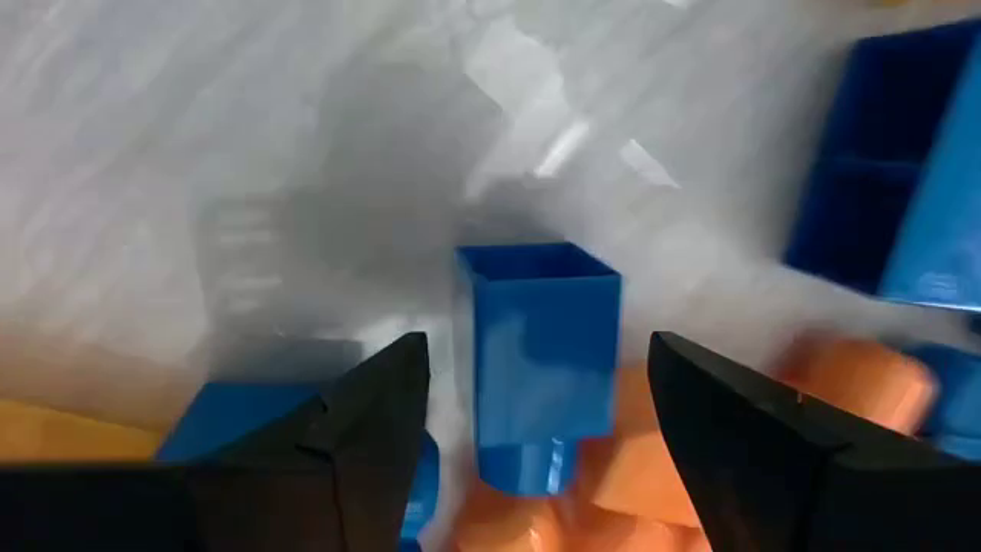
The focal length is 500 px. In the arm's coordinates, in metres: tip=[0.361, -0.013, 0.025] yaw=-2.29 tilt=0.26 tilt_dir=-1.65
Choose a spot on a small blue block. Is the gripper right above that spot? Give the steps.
Small blue block: pixel (540, 402)
Going straight down, the gripper lands at: (536, 359)
Gap right in the picture: about 0.001 m
Gap up in the picture: about -0.010 m
Picture right, in the arm's axes = (cos(yaw), sin(yaw)) = (cos(-2.29), sin(-2.29)) = (-0.659, -0.752)
Picture up, in the arm's axes = (-sin(yaw), cos(yaw)) = (0.752, -0.659)
Move = gap right * picture right + gap up * picture up = 0.001 * (-0.659, -0.752) + (-0.010) * (0.752, -0.659) = (-0.008, 0.006) m
New position = tip + move = (0.361, -0.013) + (-0.008, 0.006) = (0.353, -0.007) m
Length of the move = sqrt((-0.008)^2 + 0.006^2) = 0.010 m
Lined up (within 0.02 m)? 0.010 < 0.02, so yes
